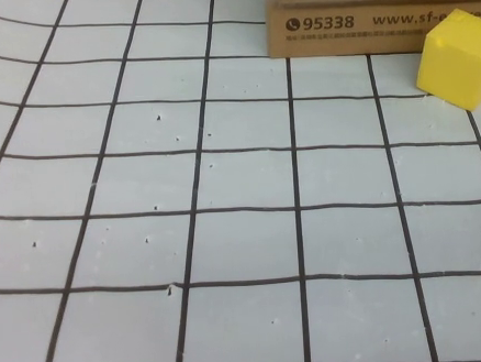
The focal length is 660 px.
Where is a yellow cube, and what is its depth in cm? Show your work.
Position in the image: (466, 51)
Opposite edges: (445, 99), (478, 18)
Apparent size = √((478 - 445)² + (99 - 18)²) = 87 px
Real size ≈ 4.8 cm
Depth = focal length × real size / apparent size = 660 × 4.8 / 87 = 36.4 cm
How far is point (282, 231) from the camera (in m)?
0.303
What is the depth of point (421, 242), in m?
0.299
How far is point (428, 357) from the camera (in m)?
0.257
